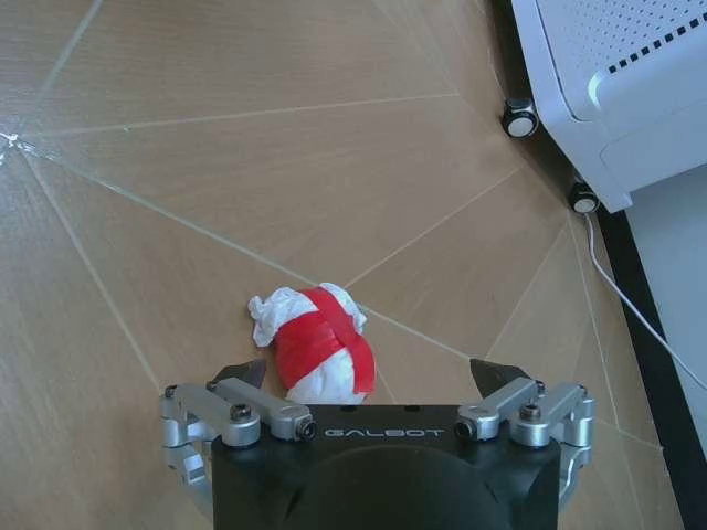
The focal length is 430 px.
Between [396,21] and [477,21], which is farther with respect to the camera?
[477,21]

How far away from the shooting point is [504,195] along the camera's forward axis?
0.625m

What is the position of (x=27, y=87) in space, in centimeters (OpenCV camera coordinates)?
(-15.4, -8.7, 20.6)

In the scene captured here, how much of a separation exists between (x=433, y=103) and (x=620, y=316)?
0.646 m

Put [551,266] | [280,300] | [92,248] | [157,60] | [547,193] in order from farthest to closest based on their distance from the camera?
[547,193] > [551,266] > [157,60] > [280,300] > [92,248]

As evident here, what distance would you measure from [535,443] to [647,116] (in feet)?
2.372

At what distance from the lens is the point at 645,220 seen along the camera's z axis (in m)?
0.967

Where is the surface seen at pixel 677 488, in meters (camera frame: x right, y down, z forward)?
(0.572, 0.385, 0.748)

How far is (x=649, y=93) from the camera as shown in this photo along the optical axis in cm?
62.2

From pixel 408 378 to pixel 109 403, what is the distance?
0.213m

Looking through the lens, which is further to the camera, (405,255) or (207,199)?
(405,255)

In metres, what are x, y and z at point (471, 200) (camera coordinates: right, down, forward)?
(0.151, -0.083, 0.535)

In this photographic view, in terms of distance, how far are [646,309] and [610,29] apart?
1.818ft

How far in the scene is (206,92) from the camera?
0.286m

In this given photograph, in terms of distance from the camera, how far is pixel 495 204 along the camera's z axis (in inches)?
23.16

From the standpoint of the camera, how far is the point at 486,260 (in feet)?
1.673

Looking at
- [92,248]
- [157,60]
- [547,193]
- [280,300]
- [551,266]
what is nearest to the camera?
[92,248]

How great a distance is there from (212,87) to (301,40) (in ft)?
0.434

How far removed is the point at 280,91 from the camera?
0.341 m

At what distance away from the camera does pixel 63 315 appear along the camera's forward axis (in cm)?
18.6

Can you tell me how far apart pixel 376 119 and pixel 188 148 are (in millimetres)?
226

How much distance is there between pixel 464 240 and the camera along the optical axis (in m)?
0.486
